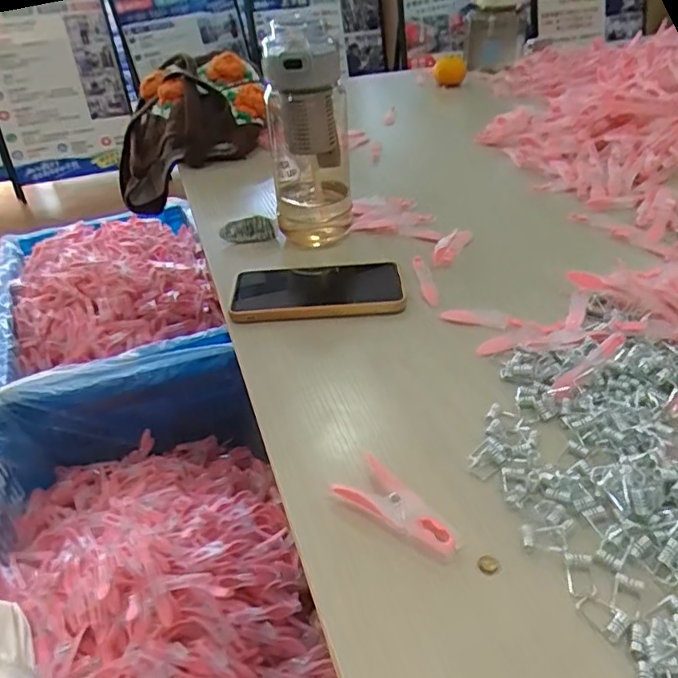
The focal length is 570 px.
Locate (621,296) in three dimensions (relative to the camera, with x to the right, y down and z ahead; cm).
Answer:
(23.8, -3.6, 47.9)

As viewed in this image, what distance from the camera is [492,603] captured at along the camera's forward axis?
29.5 centimetres

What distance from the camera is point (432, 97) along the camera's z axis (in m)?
1.129

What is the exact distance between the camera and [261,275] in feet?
1.834

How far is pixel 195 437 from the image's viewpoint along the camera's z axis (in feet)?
3.535

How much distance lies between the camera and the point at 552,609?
29.1 centimetres

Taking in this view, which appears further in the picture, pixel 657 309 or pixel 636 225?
pixel 636 225

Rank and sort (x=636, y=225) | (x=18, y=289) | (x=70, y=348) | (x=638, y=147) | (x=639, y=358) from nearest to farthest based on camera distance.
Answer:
(x=639, y=358) → (x=636, y=225) → (x=638, y=147) → (x=70, y=348) → (x=18, y=289)

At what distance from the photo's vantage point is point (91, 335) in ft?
3.530

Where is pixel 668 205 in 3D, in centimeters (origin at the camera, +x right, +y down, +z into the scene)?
(34.6, -14.1, 59.8)

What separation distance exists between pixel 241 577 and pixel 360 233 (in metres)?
0.449

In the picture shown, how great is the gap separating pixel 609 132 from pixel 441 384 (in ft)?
1.537

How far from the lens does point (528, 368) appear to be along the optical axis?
42.1cm

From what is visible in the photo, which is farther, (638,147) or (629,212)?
(638,147)

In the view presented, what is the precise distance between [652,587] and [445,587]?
105mm

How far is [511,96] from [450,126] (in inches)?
5.97

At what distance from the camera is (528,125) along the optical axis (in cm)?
83.8

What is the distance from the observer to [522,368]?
42.0 centimetres

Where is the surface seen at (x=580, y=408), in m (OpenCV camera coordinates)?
(0.163, 0.047, 0.386)

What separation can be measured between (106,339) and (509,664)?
0.967 m

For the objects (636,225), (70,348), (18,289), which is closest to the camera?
(636,225)

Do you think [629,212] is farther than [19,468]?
No

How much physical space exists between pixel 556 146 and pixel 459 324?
0.386m
